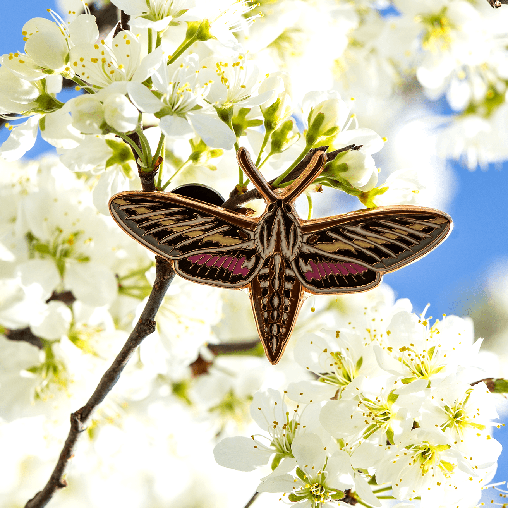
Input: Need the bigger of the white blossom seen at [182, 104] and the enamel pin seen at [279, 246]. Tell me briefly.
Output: my pick is the enamel pin
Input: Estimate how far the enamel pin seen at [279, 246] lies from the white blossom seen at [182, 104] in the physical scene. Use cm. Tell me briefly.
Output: Just about 2.8cm.
